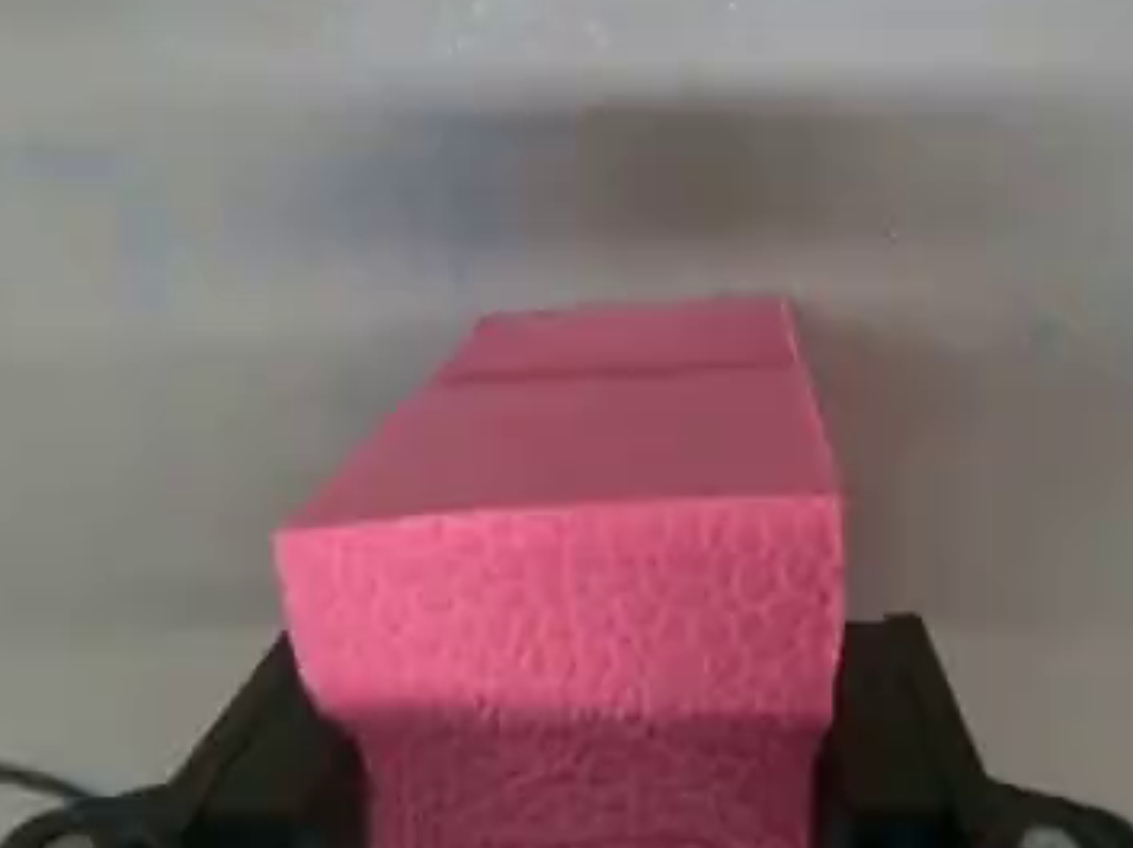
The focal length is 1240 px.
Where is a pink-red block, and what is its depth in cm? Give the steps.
Pixel: (561, 593)
Edge pixels: (306, 677), (836, 649)
Apparent span = sqrt((836 - 306)^2 + (677 - 649)^2) = 531 px
Physical span ≈ 5.1 cm
Depth = focal length * physical span / apparent span = 1240 * 5.1 / 531 = 11.9 cm
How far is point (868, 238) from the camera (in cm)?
24.6
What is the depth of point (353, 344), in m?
0.251
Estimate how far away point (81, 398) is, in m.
0.254
